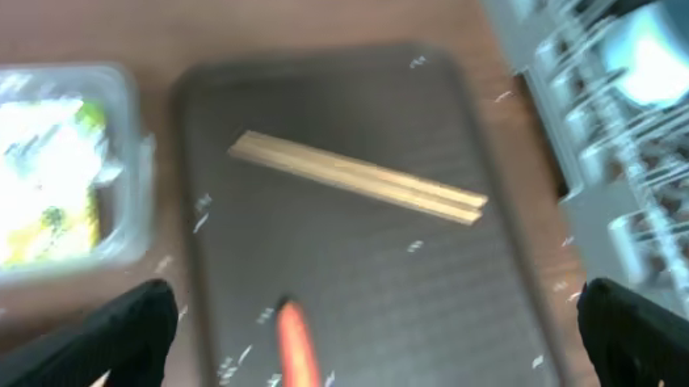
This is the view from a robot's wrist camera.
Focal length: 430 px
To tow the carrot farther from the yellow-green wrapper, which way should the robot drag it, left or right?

Right

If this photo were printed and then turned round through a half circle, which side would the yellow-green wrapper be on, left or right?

Right

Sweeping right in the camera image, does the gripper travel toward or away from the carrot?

Away from

